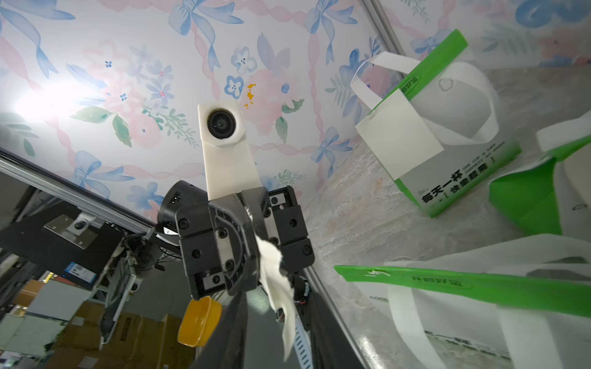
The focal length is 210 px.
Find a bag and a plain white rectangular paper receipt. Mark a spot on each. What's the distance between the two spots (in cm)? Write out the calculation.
Bag: pixel (434, 139), depth ~ 35.6 cm
Plain white rectangular paper receipt: pixel (395, 132), depth ~ 37.1 cm
Gap in the image plane ~ 6.1 cm
Depth gap = 37.1 - 35.6 = 1.5 cm
Distance = sqrt(gap in the image plane**2 + depth gap**2) = sqrt(6.1**2 + 1.5**2) = 6.3 cm
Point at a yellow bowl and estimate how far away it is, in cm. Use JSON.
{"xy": [198, 308], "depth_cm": 91.9}
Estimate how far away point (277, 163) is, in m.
0.771
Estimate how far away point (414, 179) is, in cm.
41.4
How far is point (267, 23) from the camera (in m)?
0.602
